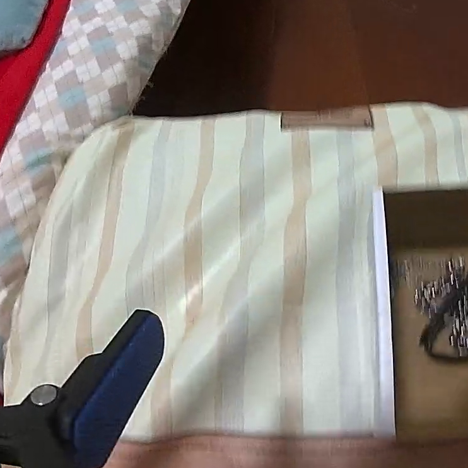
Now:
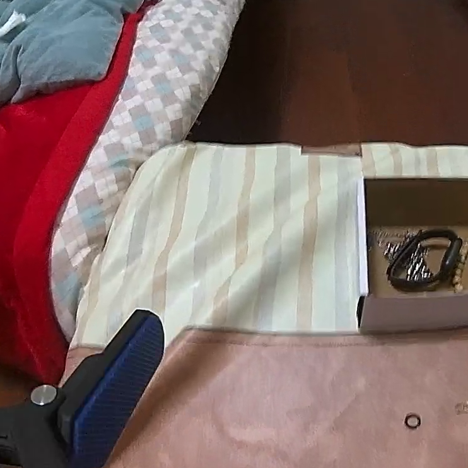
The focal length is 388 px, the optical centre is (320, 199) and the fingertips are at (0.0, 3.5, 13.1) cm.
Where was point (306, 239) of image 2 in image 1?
[289, 282]
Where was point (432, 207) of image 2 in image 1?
out of view
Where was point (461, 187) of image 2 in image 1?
out of view
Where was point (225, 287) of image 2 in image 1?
[167, 371]
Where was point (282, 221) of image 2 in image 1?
[253, 247]
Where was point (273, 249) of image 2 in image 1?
[238, 303]
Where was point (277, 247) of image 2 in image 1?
[244, 299]
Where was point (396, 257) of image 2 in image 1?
[436, 308]
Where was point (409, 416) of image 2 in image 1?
out of view
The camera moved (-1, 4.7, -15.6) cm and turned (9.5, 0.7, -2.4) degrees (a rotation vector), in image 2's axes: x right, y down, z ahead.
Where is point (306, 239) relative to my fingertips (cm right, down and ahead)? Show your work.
Match in image 1: (289, 282)
Lens distortion: small
Without the rotation = (289, 282) rotated by (-9.5, -0.7, 2.4) degrees = (277, 351)
Shift in y = 351 − 239 = 112 px
Pixels from centre = 351 − 199 = 152 px
Depth = (focal length × move down − pixels from centre × move ahead) ÷ shift = (388 × 4.7 − 152 × (-15.6)) ÷ 112 = (1823.6 − (-2371.2)) ÷ 112 = 4194.8 ÷ 112 = 37.5 cm
Right of the camera = (x − centre x) × depth ÷ focal length = (306 − 320) × 37.5 ÷ 388 = -1.4 cm
Down from the camera = (y − centre y) × depth ÷ focal length = (239 − 199) × 37.5 ÷ 388 = 3.9 cm
From the fingertips = (right, down, depth) − fingertips = (-1.4, 3.9, 37.5) − (0.0, 3.5, 13.1) = (-1.4, 0.4, 24.4) cm
Between the fingers? no
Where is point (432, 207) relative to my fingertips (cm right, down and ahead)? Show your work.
Match in image 1: out of view, so can't triangulate
Depth by eye ≈ 37.2 cm
Right of the camera ≈ 11.1 cm
Down from the camera ≈ 0.8 cm
From the fingertips = (right, down, depth) − fingertips = (11.1, 0.8, 37.2) − (0.0, 3.5, 13.1) = (11.1, -2.7, 24.1) cm
Between the fingers? no
